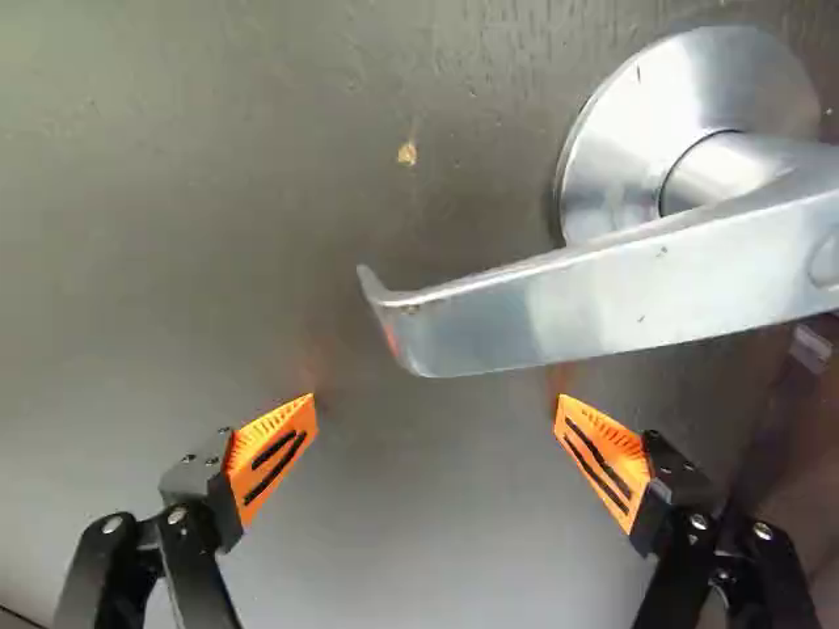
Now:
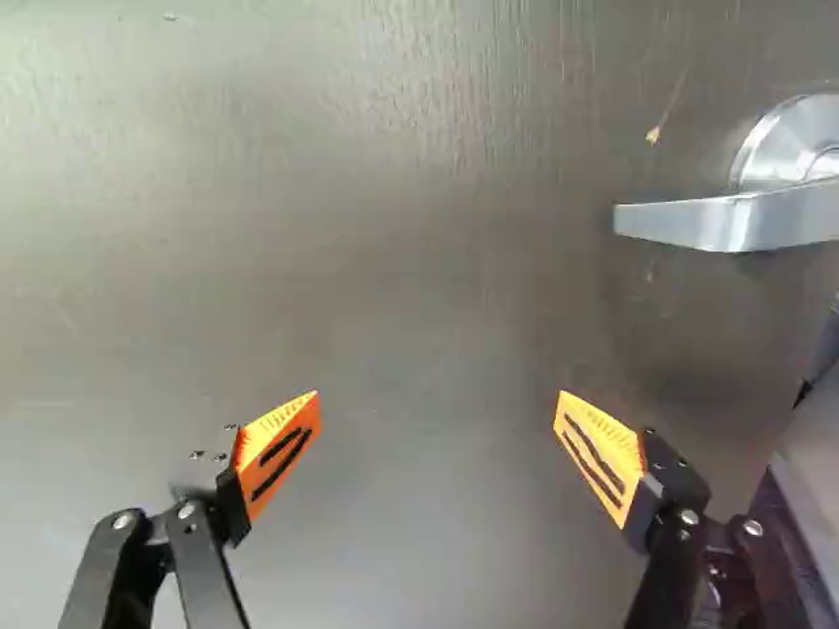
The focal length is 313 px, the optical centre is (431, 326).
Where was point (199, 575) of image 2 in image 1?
on the gripper
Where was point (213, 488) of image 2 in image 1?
on the gripper
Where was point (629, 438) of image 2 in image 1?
moved
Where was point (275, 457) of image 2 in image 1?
on the gripper
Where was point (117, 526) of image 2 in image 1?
on the gripper
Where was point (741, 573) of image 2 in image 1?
on the gripper
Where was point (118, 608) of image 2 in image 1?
on the gripper
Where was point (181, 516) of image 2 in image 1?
on the gripper
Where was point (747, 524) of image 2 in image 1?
on the gripper
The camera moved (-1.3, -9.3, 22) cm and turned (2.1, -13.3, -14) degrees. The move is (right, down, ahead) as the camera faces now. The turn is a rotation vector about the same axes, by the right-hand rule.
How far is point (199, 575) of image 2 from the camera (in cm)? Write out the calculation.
Same point in image 1: it moves with the camera, so can't triangulate
Depth by eye ≈ 8.4 cm
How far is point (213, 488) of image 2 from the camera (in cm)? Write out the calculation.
Same point in image 1: it moves with the camera, so can't triangulate
Depth by eye ≈ 10.5 cm
